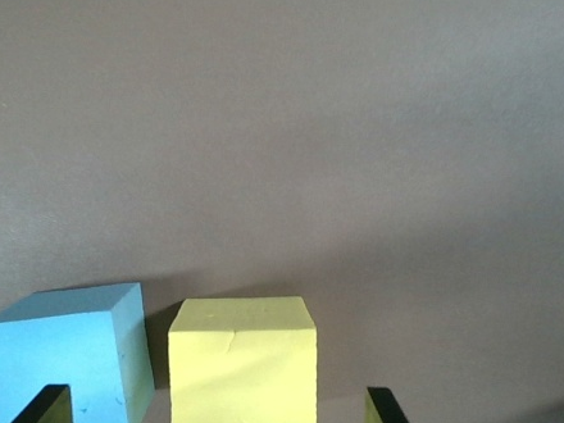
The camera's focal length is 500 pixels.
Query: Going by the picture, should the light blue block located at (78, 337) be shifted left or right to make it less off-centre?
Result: right
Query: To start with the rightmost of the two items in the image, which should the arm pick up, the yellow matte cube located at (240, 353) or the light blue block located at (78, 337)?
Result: the yellow matte cube
